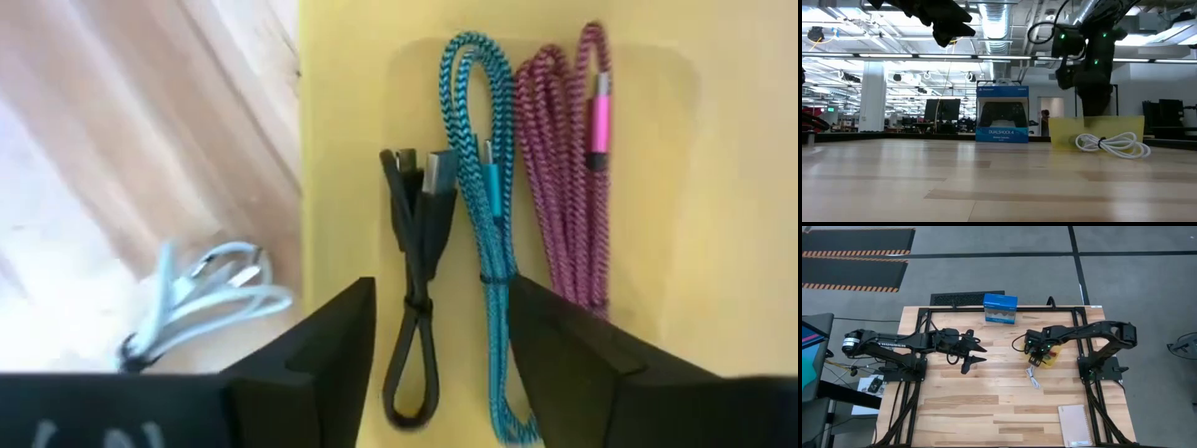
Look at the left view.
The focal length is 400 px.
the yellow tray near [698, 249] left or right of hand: right
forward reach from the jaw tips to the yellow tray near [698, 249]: 0.03 m
